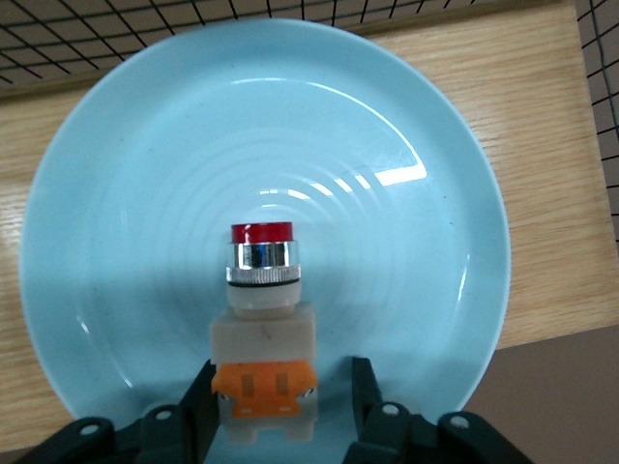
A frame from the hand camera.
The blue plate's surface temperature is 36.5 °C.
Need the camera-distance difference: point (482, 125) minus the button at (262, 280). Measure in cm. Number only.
4.5

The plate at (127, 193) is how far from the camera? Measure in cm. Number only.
15.9

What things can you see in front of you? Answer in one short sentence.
I can see a blue plate, a push button with a red top, a light wooden surface, black wire mesh and black gripper fingers.

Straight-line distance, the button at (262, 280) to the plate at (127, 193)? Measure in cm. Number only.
7.5

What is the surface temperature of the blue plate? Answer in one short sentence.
The blue plate's surface temperature is 36.5 °C.

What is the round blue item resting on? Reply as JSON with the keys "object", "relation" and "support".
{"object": "blue plate", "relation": "on", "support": "wooden board"}

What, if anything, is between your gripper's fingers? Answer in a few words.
A red-topped push button switch.

